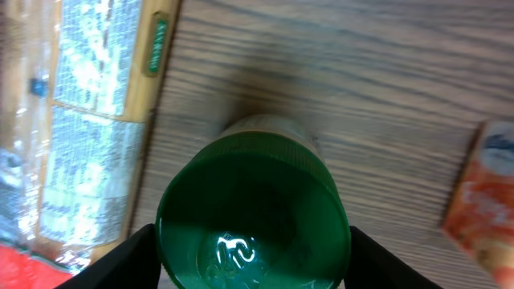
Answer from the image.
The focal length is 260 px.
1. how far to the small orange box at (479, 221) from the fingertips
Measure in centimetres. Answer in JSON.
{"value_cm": 12.7}
